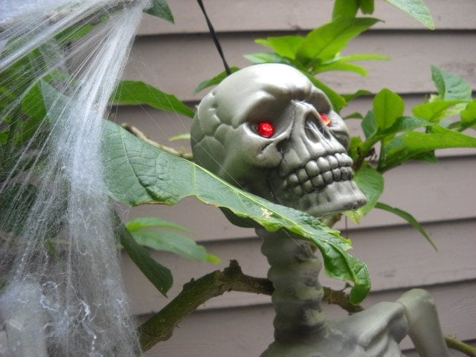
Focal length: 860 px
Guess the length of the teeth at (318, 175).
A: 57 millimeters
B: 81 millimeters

A

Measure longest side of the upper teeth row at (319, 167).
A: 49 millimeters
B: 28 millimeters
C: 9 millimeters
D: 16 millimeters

A

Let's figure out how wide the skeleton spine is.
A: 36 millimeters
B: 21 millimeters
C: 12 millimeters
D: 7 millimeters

A

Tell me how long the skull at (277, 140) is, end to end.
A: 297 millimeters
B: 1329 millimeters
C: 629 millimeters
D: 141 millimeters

D

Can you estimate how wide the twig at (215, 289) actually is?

18 millimeters

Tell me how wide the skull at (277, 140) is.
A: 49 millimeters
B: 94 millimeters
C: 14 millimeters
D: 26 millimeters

B

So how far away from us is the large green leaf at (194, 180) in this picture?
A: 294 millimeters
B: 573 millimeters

B

